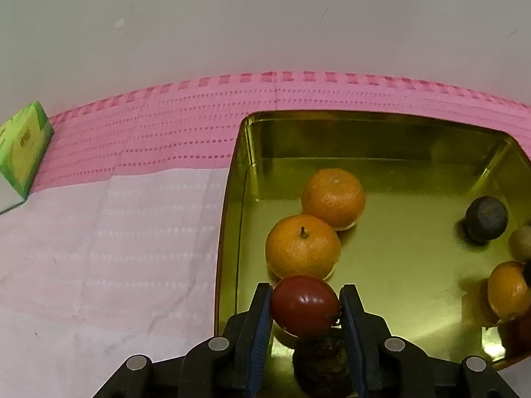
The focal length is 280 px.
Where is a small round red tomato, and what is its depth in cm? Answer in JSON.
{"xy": [304, 305], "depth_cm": 10.4}
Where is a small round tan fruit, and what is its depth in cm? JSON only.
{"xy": [524, 242], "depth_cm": 13.7}
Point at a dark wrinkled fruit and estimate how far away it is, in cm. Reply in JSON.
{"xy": [486, 216], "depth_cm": 17.3}
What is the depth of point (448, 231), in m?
0.191
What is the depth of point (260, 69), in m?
0.297
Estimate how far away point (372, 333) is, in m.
0.085
